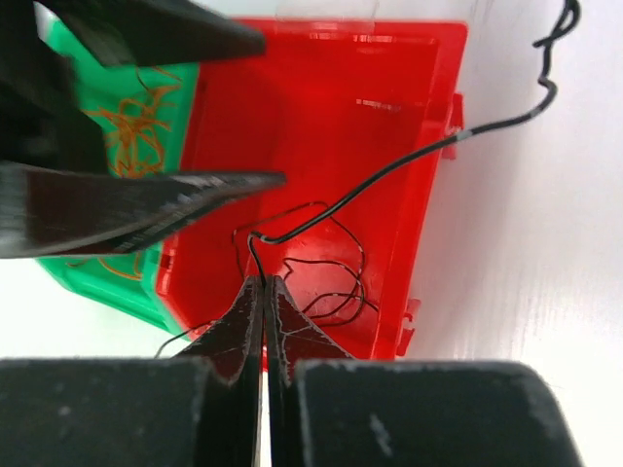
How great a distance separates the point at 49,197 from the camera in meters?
0.099

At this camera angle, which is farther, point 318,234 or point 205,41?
point 318,234

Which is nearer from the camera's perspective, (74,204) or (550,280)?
(74,204)

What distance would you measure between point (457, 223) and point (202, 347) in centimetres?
18.8

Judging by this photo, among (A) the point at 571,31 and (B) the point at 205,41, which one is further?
(A) the point at 571,31

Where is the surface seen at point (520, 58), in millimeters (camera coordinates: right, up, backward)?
(107, 91, -229)

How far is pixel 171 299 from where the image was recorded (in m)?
0.216

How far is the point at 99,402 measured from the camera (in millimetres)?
30

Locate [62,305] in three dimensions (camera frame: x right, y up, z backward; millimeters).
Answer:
(-216, -62, -343)

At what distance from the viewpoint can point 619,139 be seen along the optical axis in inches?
8.42

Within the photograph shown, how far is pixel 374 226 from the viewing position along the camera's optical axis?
0.817 feet

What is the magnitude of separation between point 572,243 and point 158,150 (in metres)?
0.252

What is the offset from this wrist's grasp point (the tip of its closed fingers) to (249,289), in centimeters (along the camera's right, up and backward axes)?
(-0.1, 0.1, 2.6)

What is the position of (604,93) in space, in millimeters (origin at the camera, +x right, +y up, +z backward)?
(140, 67, -216)

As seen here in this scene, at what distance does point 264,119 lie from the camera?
247mm

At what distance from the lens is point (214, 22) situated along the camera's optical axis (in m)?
0.164

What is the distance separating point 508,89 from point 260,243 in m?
0.165

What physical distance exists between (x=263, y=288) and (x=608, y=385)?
0.185 m

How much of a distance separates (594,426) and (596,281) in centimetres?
6.9

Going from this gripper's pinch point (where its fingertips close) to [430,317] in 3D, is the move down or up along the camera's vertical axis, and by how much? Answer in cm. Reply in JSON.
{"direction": "down", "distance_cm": 2.9}

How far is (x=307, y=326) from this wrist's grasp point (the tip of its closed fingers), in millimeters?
55

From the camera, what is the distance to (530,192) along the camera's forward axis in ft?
0.740

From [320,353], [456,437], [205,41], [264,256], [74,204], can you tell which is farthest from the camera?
[264,256]

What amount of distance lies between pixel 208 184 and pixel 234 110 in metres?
0.080

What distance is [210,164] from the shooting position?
0.215m

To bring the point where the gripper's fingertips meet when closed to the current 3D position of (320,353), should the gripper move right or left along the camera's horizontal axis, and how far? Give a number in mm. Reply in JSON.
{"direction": "right", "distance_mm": 19}

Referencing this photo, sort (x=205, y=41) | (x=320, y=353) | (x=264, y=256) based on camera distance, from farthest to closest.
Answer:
(x=264, y=256) → (x=205, y=41) → (x=320, y=353)
